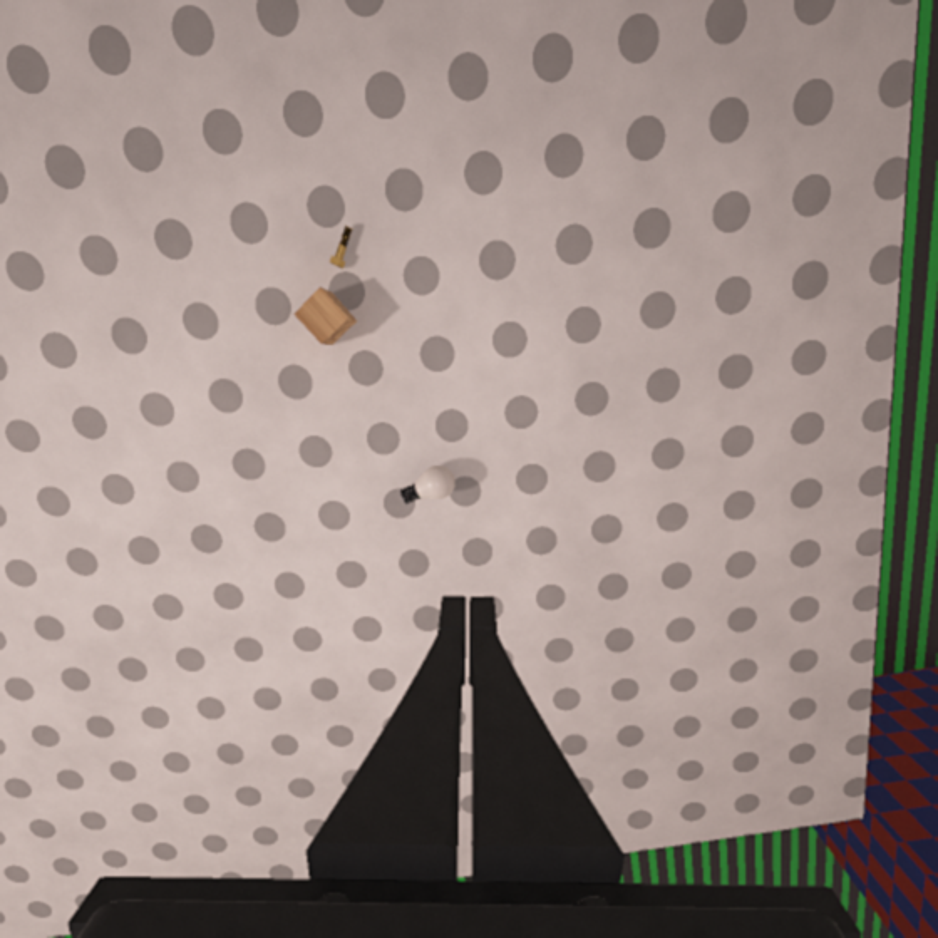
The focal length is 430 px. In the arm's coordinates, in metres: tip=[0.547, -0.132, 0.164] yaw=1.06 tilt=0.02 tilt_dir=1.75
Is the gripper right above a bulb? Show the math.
Bulb: at (429, 486)
Going straight down, the gripper lands at: (466, 456)
Gap right in the image ≈ -0.027 m
Gap up in the image ≈ -0.017 m
Image right, in the arm's axes = (cos(yaw), sin(yaw)) = (cos(1.06), sin(1.06)) = (0.489, 0.872)
Image up, in the arm's axes = (-sin(yaw), cos(yaw)) = (-0.872, 0.489)
Move = gap right × image right + gap up × image up = -0.027 × (0.489, 0.872) + (-0.017) × (-0.872, 0.489) = (0.002, -0.032) m
New position = tip + move = (0.547, -0.132) + (0.002, -0.032) = (0.549, -0.164) m
Distance to move = √(0.002² + (-0.032)²) = 0.032 m
Lined up (within 0.02 m)? 0.032 ≥ 0.02, so no
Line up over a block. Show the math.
Block: at (325, 317)
Going straight down, the gripper lands at: (466, 456)
Gap right in the image ≈ -0.095 m
Gap up in the image ≈ 0.103 m
Image right, in the arm's axes = (cos(yaw), sin(yaw)) = (cos(1.06), sin(1.06)) = (0.489, 0.872)
Image up, in the arm's axes = (-sin(yaw), cos(yaw)) = (-0.872, 0.489)
Move = gap right × image right + gap up × image up = -0.095 × (0.489, 0.872) + 0.103 × (-0.872, 0.489) = (-0.136, -0.032) m
New position = tip + move = (0.547, -0.132) + (-0.136, -0.032) = (0.411, -0.164) m
Distance to move = √((-0.136)² + (-0.032)²) = 0.140 m
Lined up before the move (within 0.02 m)? 0.140 ≥ 0.02, so no
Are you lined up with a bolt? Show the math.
Bolt: at (342, 248)
Going straight down, the gripper lands at: (466, 456)
Gap right in the image ≈ -0.086 m
Gap up in the image ≈ 0.149 m
Image right, in the arm's axes = (cos(yaw), sin(yaw)) = (cos(1.06), sin(1.06)) = (0.489, 0.872)
Image up, in the arm's axes = (-sin(yaw), cos(yaw)) = (-0.872, 0.489)
Move = gap right × image right + gap up × image up = -0.086 × (0.489, 0.872) + 0.149 × (-0.872, 0.489) = (-0.172, -0.002) m
New position = tip + move = (0.547, -0.132) + (-0.172, -0.002) = (0.375, -0.134) m
Distance to move = √((-0.172)² + (-0.002)²) = 0.172 m
Lined up (within 0.02 m)? 0.172 ≥ 0.02, so no
